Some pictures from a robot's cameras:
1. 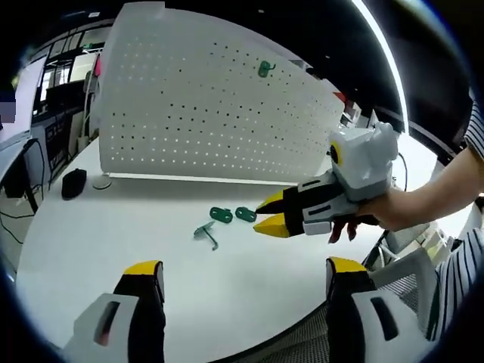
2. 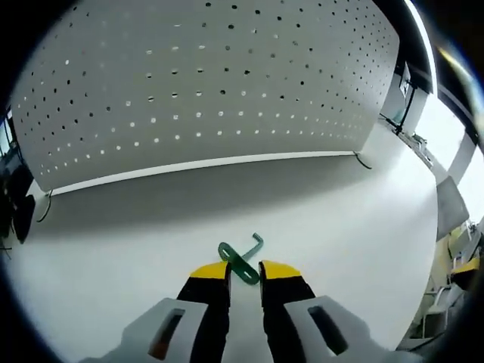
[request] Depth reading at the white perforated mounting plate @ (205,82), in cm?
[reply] 13.5cm
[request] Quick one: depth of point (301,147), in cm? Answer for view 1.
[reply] 48.9cm
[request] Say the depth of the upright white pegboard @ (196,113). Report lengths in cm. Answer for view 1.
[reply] 31.1cm
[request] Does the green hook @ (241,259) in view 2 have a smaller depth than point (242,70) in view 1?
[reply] yes
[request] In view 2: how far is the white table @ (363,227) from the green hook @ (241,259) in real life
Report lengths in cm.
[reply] 18.3cm
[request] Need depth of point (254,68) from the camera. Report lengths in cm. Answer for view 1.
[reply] 29.2cm
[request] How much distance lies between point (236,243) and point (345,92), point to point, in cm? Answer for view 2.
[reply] 27.5cm
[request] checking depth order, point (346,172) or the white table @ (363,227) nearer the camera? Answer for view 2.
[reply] the white table @ (363,227)
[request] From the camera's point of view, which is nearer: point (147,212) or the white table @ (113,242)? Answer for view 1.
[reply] the white table @ (113,242)
